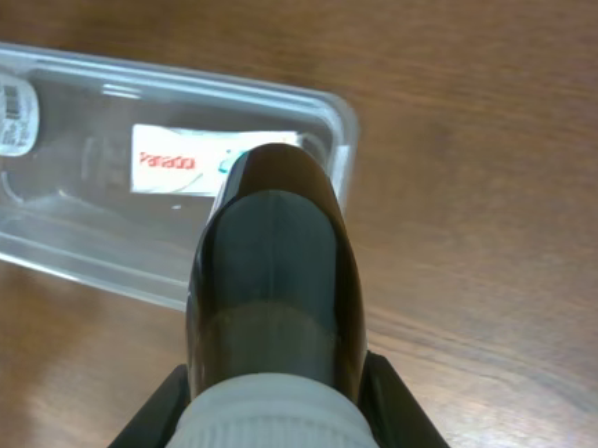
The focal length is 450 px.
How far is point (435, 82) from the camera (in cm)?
30.5
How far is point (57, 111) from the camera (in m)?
0.382
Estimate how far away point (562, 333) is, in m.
0.300
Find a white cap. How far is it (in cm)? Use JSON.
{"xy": [275, 423], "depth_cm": 6.0}
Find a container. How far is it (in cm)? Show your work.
Location: (42, 209)
Edges: (87, 283), (121, 61)
Apparent span = √((121 − 87)² + (283 − 61)²) = 225 px
True span ≈ 19.1 cm
Distance = focal length × true span / apparent span = 450 × 19.1 / 225 = 38.2 cm
